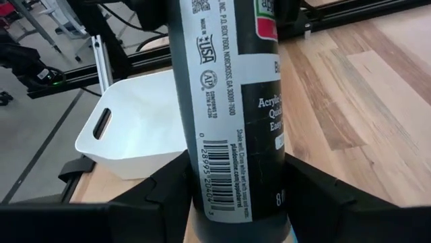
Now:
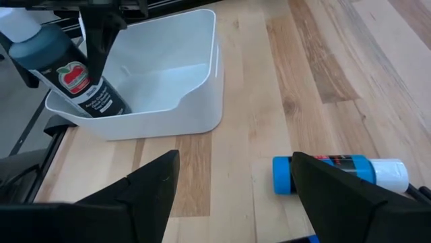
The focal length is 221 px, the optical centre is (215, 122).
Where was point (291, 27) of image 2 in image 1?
[294, 77]
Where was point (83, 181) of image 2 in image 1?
hidden
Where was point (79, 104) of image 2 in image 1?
moved
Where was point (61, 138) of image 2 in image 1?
[76, 184]
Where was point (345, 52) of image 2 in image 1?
[346, 101]
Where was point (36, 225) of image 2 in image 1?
on the gripper
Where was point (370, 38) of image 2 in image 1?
[367, 88]
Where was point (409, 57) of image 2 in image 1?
[406, 106]
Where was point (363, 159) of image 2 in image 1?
hidden
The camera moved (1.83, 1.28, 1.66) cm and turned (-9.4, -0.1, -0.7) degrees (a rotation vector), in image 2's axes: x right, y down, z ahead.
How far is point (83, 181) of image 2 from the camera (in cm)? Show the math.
Match in image 1: hidden, so can't triangulate
Depth ≈ 27.2 cm
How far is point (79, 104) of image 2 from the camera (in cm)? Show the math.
Match in image 1: it moved, so can't triangulate
Depth ≈ 24.1 cm
